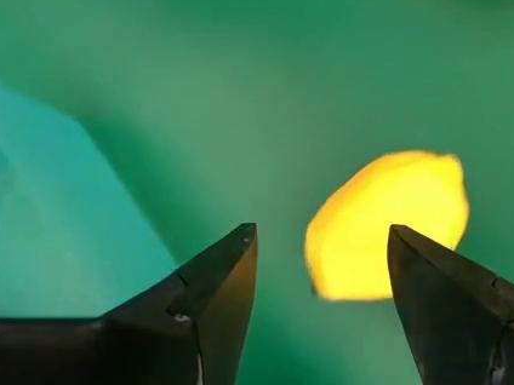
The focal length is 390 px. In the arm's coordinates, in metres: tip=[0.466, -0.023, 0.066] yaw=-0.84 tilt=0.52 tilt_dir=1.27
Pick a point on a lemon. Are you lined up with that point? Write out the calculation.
Lemon: pixel (404, 190)
Going straight down, the gripper lands at: (340, 233)
Gap right in the picture ≈ 0.021 m
Gap up in the picture ≈ 0.015 m
Picture right, in the arm's axes = (cos(yaw), sin(yaw)) = (cos(-0.84), sin(-0.84)) = (0.667, -0.745)
Picture up, in the arm's axes = (-sin(yaw), cos(yaw)) = (0.745, 0.667)
Move = gap right × picture right + gap up × picture up = 0.021 × (0.667, -0.745) + 0.015 × (0.745, 0.667) = (0.025, -0.006) m
Goal = tip + move = (0.466, -0.023) + (0.025, -0.006) = (0.491, -0.029) m
Distance to move = √(0.025² + (-0.006)²) = 0.026 m
Lined up (within 0.02 m)? 0.026 ≥ 0.02, so no
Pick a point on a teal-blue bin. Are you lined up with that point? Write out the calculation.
Teal-blue bin: pixel (29, 241)
Going straight down, the gripper lands at: (340, 233)
Gap right in the picture ≈ -0.179 m
Gap up in the picture ≈ -0.010 m
Picture right, in the arm's axes = (cos(yaw), sin(yaw)) = (cos(-0.84), sin(-0.84)) = (0.667, -0.745)
Picture up, in the arm's axes = (-sin(yaw), cos(yaw)) = (0.745, 0.667)
Move = gap right × picture right + gap up × picture up = -0.179 × (0.667, -0.745) + (-0.010) × (0.745, 0.667) = (-0.127, 0.127) m
Goal = tip + move = (0.466, -0.023) + (-0.127, 0.127) = (0.339, 0.104) m
Distance to move = √((-0.127)² + 0.127²) = 0.180 m
Lined up (within 0.02 m)? 0.180 ≥ 0.02, so no
